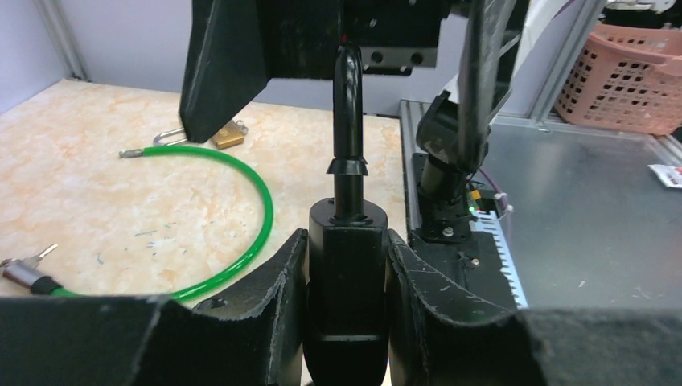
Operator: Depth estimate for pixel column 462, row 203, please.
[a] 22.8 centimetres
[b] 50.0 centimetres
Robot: b
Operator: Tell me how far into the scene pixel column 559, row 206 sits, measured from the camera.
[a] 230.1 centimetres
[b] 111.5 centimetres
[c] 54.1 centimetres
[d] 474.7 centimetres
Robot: c
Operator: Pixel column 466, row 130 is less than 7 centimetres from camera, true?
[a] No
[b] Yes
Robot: a
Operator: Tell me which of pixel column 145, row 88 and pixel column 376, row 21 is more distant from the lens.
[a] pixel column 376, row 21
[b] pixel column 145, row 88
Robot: b
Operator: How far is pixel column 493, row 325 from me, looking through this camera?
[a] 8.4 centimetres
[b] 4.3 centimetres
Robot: b
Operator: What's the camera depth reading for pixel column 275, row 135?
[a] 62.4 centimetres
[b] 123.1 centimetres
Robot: a
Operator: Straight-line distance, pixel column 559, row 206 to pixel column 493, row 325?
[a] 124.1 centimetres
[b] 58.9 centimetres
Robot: b
